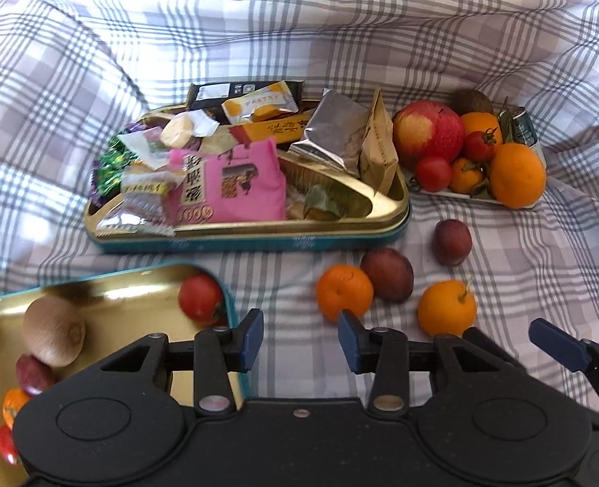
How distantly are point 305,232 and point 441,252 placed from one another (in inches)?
4.34

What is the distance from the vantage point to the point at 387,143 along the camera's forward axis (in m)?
0.231

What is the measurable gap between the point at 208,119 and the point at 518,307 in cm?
33.4

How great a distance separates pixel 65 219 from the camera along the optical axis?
9.45 inches

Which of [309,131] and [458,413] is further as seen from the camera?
[309,131]

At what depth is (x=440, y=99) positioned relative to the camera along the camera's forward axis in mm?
323

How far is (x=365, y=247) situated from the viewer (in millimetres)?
226

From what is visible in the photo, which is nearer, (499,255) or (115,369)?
(115,369)

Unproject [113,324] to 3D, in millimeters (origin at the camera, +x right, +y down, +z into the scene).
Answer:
(-146, 63, 193)

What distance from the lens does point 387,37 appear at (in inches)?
10.90

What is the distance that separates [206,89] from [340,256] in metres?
0.259

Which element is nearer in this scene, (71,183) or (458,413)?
(458,413)

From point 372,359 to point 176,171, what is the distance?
216mm

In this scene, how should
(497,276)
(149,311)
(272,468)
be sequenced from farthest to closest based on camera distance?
(497,276)
(149,311)
(272,468)

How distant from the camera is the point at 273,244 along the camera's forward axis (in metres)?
0.221

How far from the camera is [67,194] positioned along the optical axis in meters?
0.239

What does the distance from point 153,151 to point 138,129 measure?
0.067m

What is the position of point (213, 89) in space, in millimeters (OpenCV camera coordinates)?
(-103, -185, 311)

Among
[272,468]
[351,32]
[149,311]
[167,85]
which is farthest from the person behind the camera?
[167,85]

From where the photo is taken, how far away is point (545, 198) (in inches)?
11.19

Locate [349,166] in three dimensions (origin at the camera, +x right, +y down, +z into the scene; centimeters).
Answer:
(4.3, -6.6, 24.4)

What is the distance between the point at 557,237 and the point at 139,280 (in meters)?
0.426

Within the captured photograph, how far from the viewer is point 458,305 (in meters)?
0.174
